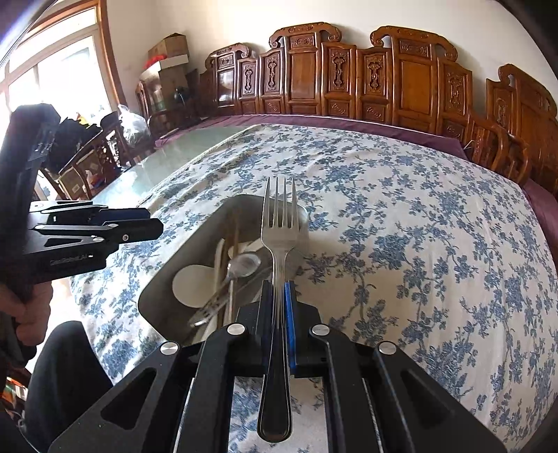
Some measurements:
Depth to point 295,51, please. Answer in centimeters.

Maybe 102.5 cm.

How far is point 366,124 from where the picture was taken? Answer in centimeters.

About 97.9 cm from the camera.

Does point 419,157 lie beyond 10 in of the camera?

Yes.

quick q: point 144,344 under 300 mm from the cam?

Yes.

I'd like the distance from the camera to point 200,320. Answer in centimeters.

Depth: 20.9 cm.

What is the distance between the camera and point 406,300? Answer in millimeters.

Depth: 204 mm.

